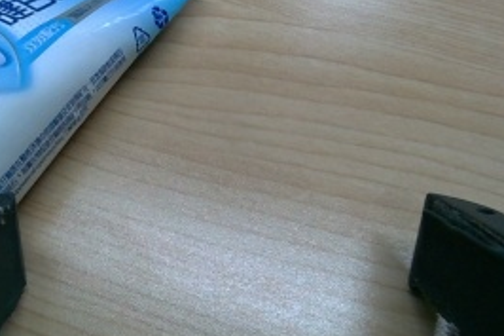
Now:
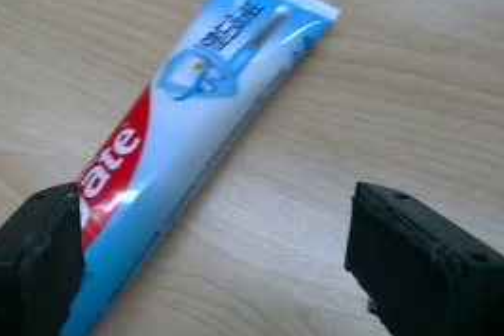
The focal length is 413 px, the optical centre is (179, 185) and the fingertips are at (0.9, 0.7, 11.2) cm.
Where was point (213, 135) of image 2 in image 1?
out of view
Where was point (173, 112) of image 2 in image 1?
out of view
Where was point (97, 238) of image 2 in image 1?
out of view
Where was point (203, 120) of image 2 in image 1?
out of view
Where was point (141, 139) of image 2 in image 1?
out of view
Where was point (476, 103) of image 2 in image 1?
[403, 93]
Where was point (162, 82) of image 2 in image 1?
out of view
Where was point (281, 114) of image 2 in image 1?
[126, 124]
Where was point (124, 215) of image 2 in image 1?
out of view
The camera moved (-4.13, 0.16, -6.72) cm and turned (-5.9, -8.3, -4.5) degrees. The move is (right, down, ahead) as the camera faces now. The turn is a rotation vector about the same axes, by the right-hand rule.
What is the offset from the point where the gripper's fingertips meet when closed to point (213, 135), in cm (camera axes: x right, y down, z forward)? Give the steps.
Same point in image 1: out of view, so can't triangulate
Depth ≈ 15.8 cm
Right of the camera = (x − centre x) × depth / focal length = (213 − 179) × 15.8 / 413 = 1.3 cm
Down from the camera = (y − centre y) × depth / focal length = (135 − 185) × 15.8 / 413 = -1.9 cm
From the fingertips = (right, down, depth) − fingertips = (1.3, -1.9, 15.8) − (0.9, 0.7, 11.2) = (0.4, -2.6, 4.6) cm
Between the fingers? no
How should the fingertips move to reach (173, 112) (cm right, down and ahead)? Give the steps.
Same point in image 1: out of view, so can't triangulate
Depth ≈ 15.7 cm
Right of the camera = (x − centre x) × depth / focal length = (173 − 179) × 15.7 / 413 = -0.2 cm
Down from the camera = (y − centre y) × depth / focal length = (112 − 185) × 15.7 / 413 = -2.8 cm
From the fingertips = (right, down, depth) − fingertips = (-0.2, -2.8, 15.7) − (0.9, 0.7, 11.2) = (-1.1, -3.5, 4.5) cm
Between the fingers? no
